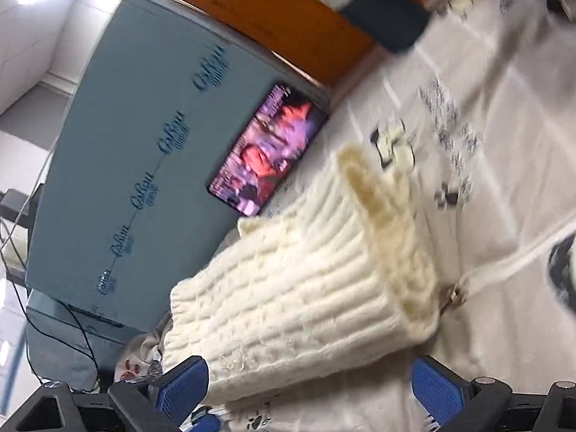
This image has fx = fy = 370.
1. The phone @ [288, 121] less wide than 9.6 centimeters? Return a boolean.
True
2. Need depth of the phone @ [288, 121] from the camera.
Around 38.4 centimeters.
